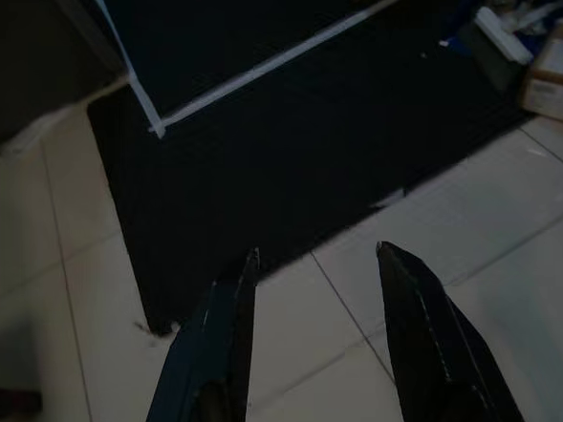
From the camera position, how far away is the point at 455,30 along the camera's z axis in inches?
40.81

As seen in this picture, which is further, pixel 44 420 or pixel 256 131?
pixel 256 131

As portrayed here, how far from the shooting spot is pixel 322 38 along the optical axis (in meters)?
1.169

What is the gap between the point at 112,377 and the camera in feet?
2.663

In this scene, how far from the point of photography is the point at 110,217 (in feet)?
3.345

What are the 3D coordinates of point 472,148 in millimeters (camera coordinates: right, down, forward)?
(430, -141, 876)

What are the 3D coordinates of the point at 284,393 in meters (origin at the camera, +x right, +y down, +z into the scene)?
(0.005, 0.332, 0.713)

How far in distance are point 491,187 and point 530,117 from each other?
0.691ft

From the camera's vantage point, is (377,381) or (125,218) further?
(125,218)

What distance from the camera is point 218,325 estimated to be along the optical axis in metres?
0.075

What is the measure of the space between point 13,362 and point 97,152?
582 mm

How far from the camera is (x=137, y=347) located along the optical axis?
0.828 metres

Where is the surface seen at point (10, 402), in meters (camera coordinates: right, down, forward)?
(-0.517, 0.367, 0.764)

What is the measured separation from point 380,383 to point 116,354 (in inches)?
21.31

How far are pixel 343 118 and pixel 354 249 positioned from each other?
1.184ft

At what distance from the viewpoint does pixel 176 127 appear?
3.711ft

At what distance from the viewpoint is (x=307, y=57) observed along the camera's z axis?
1144 mm

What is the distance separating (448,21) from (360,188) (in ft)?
1.829

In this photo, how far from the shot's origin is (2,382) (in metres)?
0.865

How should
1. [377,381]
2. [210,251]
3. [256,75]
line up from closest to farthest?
1. [377,381]
2. [210,251]
3. [256,75]

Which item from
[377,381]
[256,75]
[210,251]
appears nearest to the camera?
[377,381]

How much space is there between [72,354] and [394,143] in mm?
861
